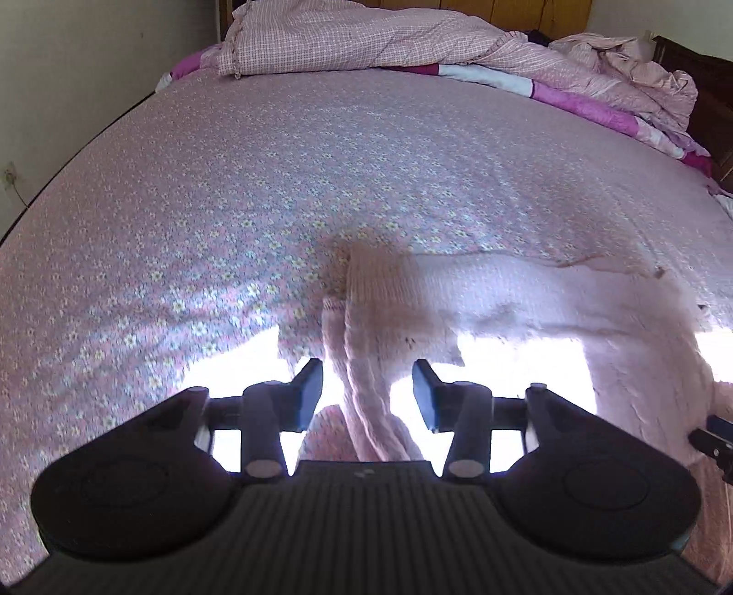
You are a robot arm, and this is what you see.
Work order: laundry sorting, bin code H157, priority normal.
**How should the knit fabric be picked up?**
Pinch a folded edge gently.

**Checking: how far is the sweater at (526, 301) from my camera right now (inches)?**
11.5 inches

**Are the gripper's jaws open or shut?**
The gripper is open.

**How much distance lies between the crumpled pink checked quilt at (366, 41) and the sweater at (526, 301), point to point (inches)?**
31.1 inches

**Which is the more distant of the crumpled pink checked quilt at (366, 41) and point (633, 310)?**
The crumpled pink checked quilt at (366, 41)

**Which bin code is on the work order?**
The bin code is H157.

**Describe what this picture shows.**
A gripper is over a bed with a floral sheet, with a folded pink knit item in front of it and bunched-up bedding toward the back.

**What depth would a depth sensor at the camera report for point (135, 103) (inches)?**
64.8 inches

